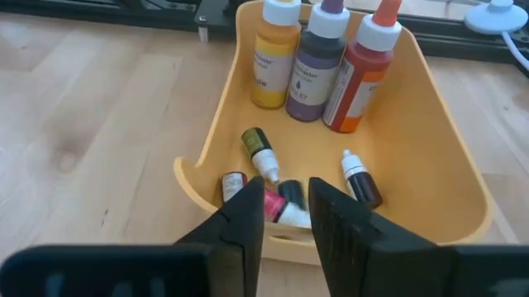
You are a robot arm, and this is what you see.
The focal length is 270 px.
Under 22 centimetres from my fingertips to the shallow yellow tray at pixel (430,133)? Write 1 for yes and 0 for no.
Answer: 1
